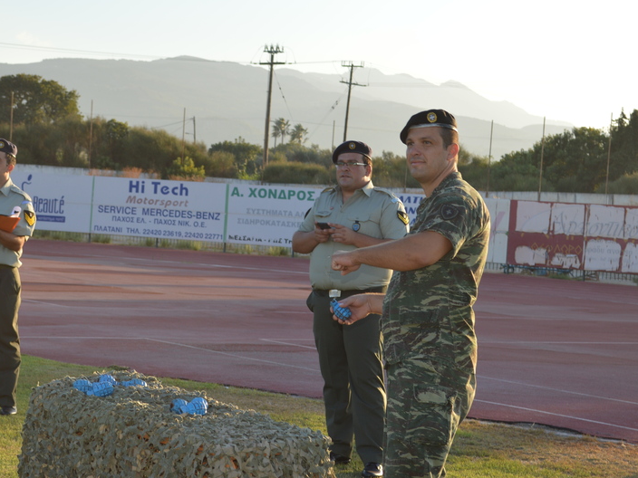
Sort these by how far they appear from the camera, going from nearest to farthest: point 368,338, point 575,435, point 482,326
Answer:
point 368,338 < point 575,435 < point 482,326

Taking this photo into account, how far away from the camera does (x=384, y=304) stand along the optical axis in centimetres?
391

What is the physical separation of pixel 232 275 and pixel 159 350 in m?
13.8

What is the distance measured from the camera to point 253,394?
9.00 metres

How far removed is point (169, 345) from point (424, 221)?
877 centimetres

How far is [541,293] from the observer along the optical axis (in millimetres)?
25793

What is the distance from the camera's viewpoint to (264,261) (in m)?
32.0

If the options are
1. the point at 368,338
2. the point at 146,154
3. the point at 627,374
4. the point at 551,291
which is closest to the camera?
the point at 368,338

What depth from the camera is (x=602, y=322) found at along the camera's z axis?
62.8 ft

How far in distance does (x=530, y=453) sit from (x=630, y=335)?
1052 cm

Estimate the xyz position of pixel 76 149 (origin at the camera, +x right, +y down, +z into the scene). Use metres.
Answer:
(-16.93, -6.24, 62.69)

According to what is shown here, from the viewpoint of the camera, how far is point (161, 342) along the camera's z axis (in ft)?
40.1

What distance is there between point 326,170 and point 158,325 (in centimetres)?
4548

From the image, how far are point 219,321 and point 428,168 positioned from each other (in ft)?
37.9

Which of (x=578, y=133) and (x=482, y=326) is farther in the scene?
(x=578, y=133)

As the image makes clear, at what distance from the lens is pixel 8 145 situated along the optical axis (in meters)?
7.43

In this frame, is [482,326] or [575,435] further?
[482,326]

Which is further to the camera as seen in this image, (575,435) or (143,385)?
(575,435)

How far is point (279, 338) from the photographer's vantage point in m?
13.6

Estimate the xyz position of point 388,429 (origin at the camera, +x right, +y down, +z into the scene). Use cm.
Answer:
(29, 79, 379)

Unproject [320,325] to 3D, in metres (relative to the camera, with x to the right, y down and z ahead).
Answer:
(0.01, 0.61, 6.41)

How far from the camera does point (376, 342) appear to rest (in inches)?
245

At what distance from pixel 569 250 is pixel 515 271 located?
2.05 m
